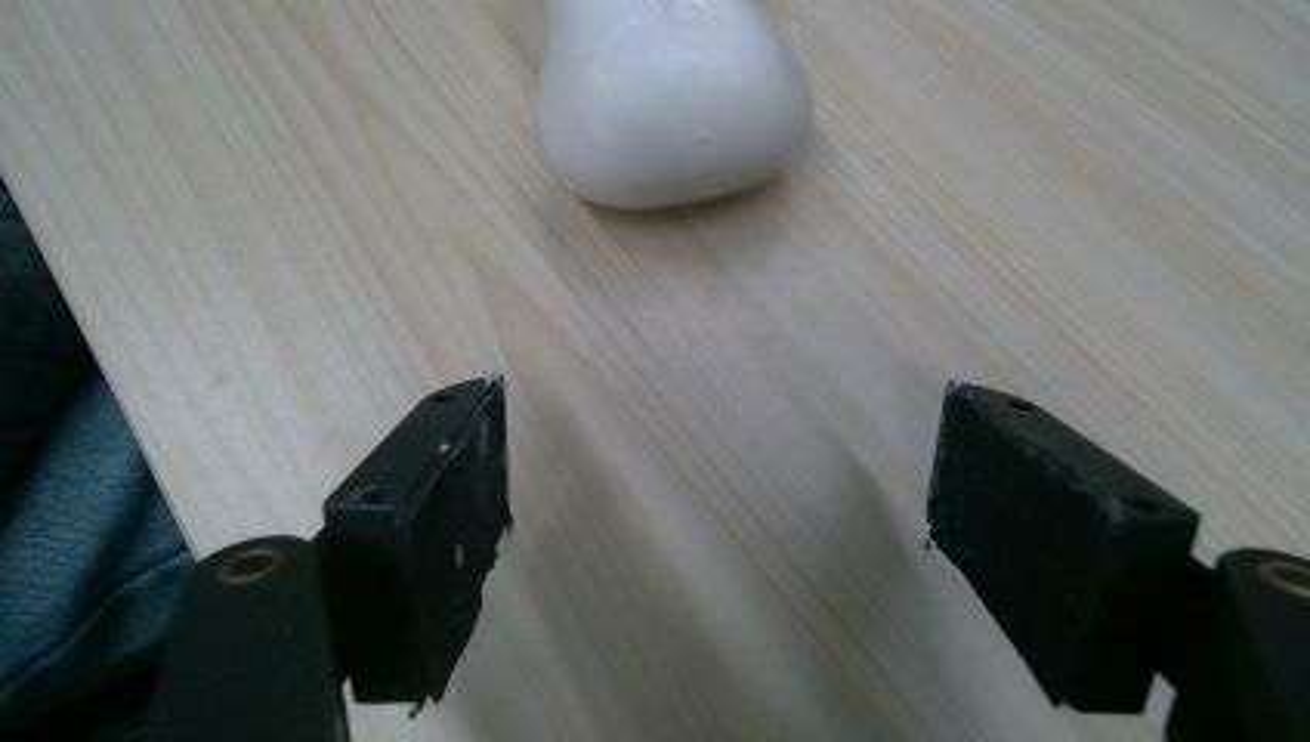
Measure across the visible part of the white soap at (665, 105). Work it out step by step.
True size ≈ 5.0 cm
Opposite edges: (539, 105), (811, 105)
Size in pixels = 811 - 539 = 272 px
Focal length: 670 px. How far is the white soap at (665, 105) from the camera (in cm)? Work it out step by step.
Distance = focal length × true size / size in pixels = 670 × 5.0 / 272 = 12.3 cm
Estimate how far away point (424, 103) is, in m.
0.149
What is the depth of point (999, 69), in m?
0.156
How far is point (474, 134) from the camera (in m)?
0.146
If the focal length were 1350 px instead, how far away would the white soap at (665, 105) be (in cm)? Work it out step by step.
Distance = focal length × true size / size in pixels = 1350 × 5.0 / 272 = 24.8 cm
